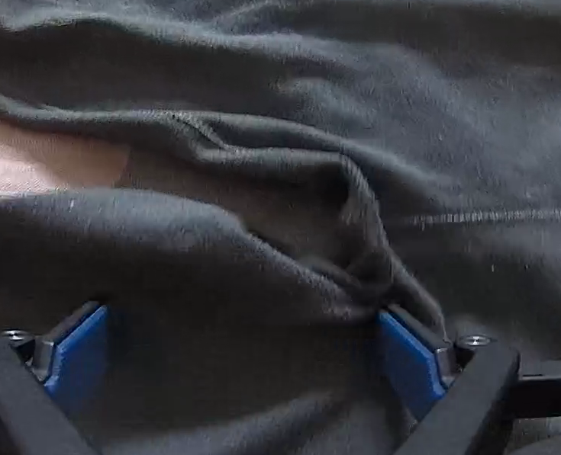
Can you tell me which is farther away, the spot at pixel column 282, row 26 or the spot at pixel column 196, row 264?
the spot at pixel column 282, row 26
what is distance between the spot at pixel column 354, row 341 and the spot at pixel column 206, row 261
Roughly is fine. Spell it out.
forty-six millimetres
How far is the spot at pixel column 285, row 443 from me, looking through this camera? Roughly is fine. Spell it out.
one hundred forty-two millimetres
which one closer to camera, the spot at pixel column 206, row 261 or the spot at pixel column 201, row 129?
the spot at pixel column 206, row 261
